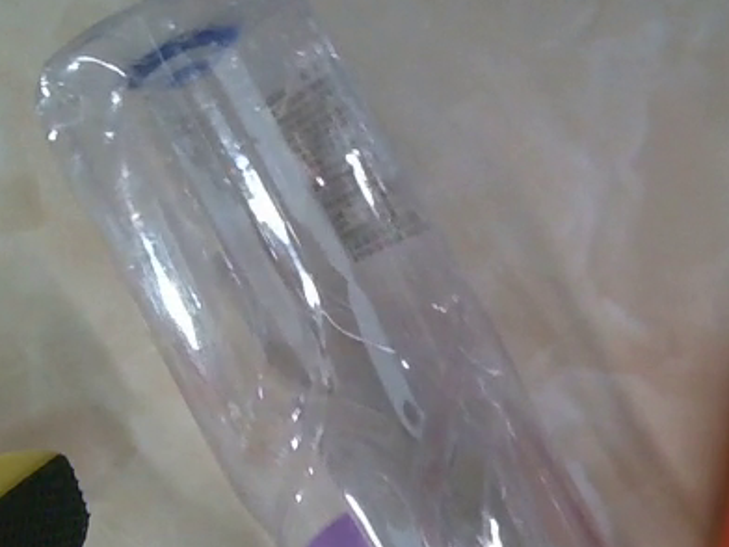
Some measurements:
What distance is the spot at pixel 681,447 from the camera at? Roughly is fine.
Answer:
171 millimetres
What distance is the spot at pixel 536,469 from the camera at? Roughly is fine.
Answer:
169 millimetres
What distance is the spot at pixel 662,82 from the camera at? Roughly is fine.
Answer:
166 millimetres
